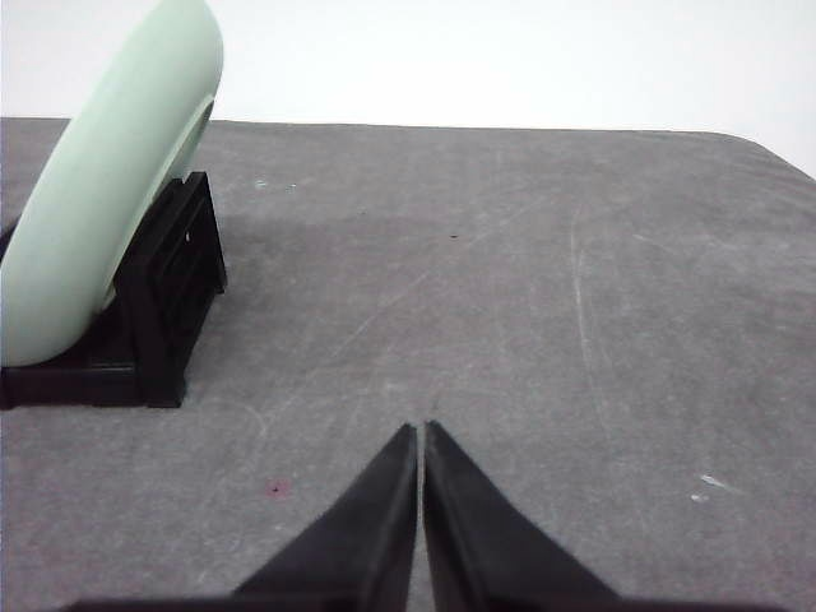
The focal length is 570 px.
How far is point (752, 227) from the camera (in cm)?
48.6
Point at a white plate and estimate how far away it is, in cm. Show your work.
Position in the image: (131, 140)
Opposite edges: (52, 152), (146, 208)
Apparent size = √((146 - 52)² + (208 - 152)²) = 109 px
Physical size ≈ 4.3 cm
Depth = focal length · physical size / apparent size = 570 · 4.3 / 109 = 22.5 cm
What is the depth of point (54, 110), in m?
0.670
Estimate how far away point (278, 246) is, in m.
0.430
